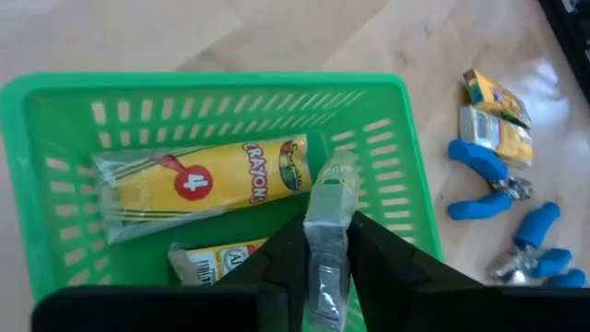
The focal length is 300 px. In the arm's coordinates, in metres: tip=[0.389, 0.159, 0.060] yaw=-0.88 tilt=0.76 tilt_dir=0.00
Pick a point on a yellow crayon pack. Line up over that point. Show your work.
Yellow crayon pack: pixel (329, 198)
Going straight down, the gripper lands at: (260, 224)
Offset right in the image ≈ -0.009 m (measured parallel to the ground, though from here the point appears right of the landing spot)
Offset up in the image ≈ 0.006 m
Image right, in the arm's axes = (cos(yaw), sin(yaw)) = (cos(-0.88), sin(-0.88)) = (0.637, -0.771)
Image up, in the arm's axes = (-sin(yaw), cos(yaw)) = (0.771, 0.637)
Move = offset right · image right + offset up · image up = -0.009 · (0.637, -0.771) + 0.006 · (0.771, 0.637) = (-0.001, 0.011) m
New position = tip + move = (0.389, 0.159) + (-0.001, 0.011) = (0.388, 0.170) m
Length of the move = √((-0.001)² + 0.011²) = 0.011 m
Lined up to begin with (within 0.02 m)? 0.011 < 0.02, so yes
